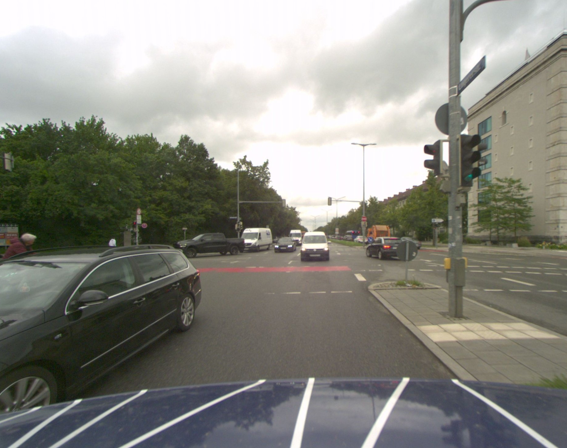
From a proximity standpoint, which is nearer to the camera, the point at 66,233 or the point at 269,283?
the point at 269,283

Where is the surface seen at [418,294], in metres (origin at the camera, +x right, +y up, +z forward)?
(3.68, -1.89, 7.14)

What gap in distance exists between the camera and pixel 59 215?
29966mm

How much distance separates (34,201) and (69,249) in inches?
238

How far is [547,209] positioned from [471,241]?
36.5 ft

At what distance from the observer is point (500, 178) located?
3797 cm

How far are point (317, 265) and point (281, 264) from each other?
228cm

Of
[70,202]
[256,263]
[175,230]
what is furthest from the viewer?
[175,230]

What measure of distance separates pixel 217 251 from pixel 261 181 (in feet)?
74.0

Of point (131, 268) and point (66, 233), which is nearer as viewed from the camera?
point (131, 268)

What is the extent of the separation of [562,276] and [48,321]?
16.4m

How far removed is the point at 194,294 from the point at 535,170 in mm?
42800

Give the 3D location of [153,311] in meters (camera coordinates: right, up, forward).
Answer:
(-1.77, -1.22, 4.02)

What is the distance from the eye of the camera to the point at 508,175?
3645cm

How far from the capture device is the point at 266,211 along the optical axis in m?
47.7

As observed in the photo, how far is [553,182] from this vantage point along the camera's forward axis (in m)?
29.1

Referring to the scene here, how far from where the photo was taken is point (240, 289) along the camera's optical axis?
9.03 m

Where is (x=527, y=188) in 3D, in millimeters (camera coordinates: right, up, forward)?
(31322, 4615, 32943)

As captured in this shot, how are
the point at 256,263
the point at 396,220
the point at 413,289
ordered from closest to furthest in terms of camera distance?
the point at 413,289, the point at 256,263, the point at 396,220

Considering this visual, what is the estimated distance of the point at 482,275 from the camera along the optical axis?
35.7ft

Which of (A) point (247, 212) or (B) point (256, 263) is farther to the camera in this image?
(A) point (247, 212)

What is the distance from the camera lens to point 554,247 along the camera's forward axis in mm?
25758

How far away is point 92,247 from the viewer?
32397mm
